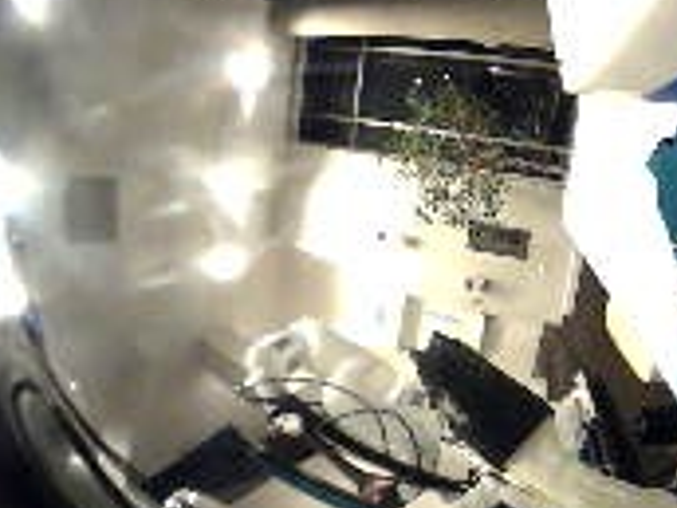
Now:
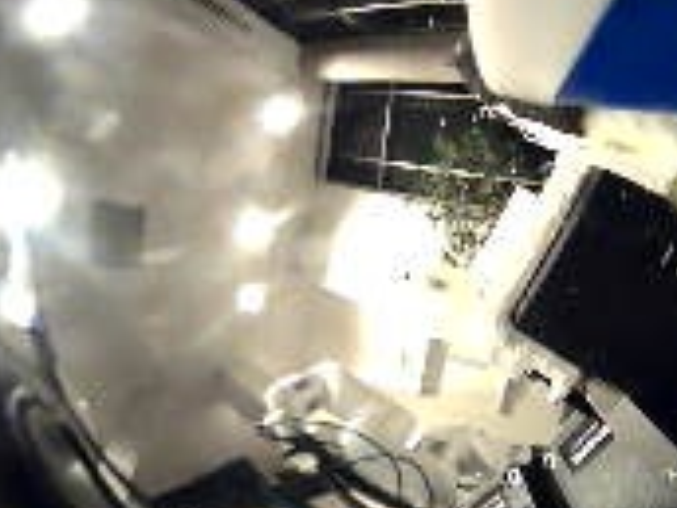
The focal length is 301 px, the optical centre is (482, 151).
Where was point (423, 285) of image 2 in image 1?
[398, 243]
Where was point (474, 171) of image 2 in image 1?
[447, 128]
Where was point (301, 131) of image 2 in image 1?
[272, 91]
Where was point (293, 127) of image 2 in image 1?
[264, 88]
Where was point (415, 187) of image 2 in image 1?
[388, 144]
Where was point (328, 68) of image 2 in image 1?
[299, 24]
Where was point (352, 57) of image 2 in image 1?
[323, 11]
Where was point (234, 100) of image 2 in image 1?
[204, 63]
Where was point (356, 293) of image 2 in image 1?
[332, 254]
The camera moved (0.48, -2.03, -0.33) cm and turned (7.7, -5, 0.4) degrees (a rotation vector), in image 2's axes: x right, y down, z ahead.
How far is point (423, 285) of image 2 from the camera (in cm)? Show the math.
Match in image 1: (398, 243)
Lens distortion: too large to triangulate
Depth by eye ≈ 336.6 cm
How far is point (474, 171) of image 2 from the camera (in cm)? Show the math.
Match in image 1: (447, 128)
Lens distortion: small
With the camera's turn undone = (447, 128) rotated by (-7.7, 5, -0.4) degrees = (473, 169)
Disparity in y = 169 − 171 = -2 px, too small to triangulate
Depth by eye ≈ 268.2 cm
